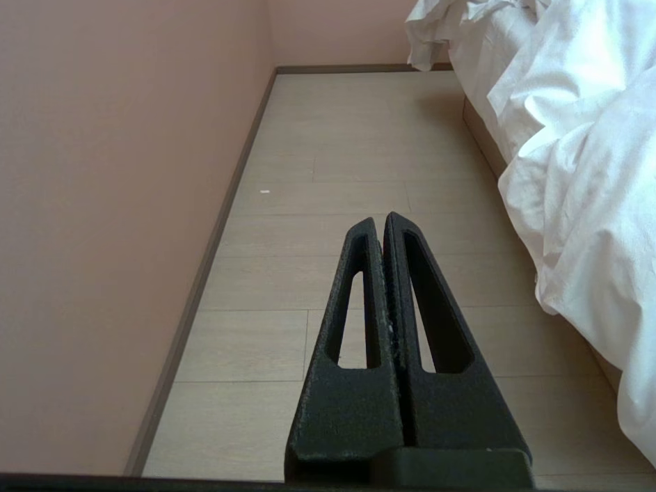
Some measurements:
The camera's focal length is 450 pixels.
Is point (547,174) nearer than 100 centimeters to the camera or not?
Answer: Yes
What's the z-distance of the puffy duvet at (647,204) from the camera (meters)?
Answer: Estimated at 0.449 meters.
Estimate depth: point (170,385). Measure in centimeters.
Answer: Point (170,385) sits about 91.0 centimeters away.
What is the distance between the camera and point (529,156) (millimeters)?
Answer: Close to 617 millimeters.
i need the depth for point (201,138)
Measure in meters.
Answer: Point (201,138) sits about 1.098 meters away.
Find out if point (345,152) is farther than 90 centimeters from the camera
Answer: Yes
